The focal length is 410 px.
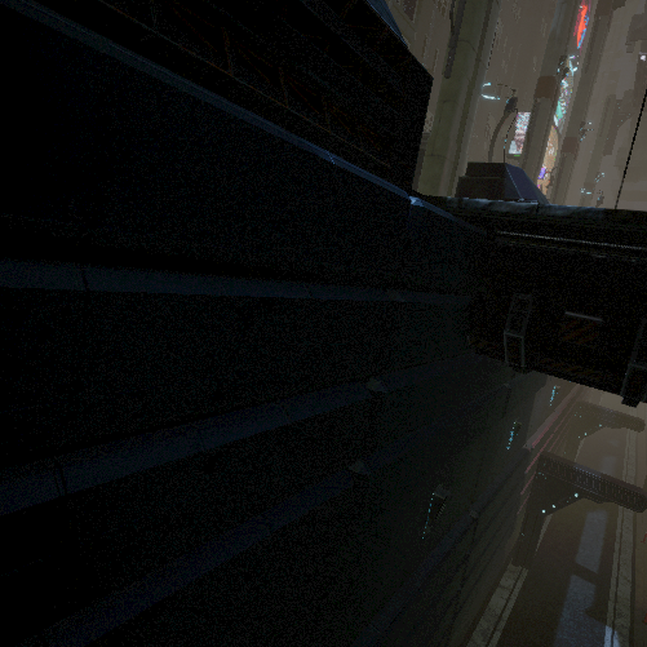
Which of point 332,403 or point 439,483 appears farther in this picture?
point 439,483

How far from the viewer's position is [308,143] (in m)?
2.65

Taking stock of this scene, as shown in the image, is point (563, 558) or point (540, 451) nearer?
point (540, 451)

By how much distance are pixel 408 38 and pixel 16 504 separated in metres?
22.9

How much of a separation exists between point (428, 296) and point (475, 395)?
311 centimetres

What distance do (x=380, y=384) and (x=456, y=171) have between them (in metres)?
12.3

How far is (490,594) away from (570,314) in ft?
49.3

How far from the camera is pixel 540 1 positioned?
31.7 metres

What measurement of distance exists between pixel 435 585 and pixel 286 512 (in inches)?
239

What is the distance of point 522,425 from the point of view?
11675 mm

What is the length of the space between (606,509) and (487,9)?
2539 centimetres

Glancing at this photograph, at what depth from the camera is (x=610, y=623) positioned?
14.9m

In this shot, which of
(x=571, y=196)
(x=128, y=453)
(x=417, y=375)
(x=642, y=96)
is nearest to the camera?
(x=128, y=453)

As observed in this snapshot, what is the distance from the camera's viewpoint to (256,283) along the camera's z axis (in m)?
2.63

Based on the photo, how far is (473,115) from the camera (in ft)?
47.0

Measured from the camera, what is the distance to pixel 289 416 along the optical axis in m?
3.17

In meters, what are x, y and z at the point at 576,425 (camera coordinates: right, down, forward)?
(16.21, 6.51, 25.86)

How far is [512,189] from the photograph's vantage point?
9.48 m

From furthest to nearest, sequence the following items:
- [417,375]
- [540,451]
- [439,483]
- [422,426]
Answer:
[540,451] → [439,483] → [422,426] → [417,375]

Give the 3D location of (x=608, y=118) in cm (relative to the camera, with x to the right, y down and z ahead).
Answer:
(2657, -1905, 3666)

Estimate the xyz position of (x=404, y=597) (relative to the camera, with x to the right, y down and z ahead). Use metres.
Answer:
(1.37, 4.52, 6.92)

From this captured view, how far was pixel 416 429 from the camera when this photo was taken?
5.18 metres

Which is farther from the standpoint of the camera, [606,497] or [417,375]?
[606,497]
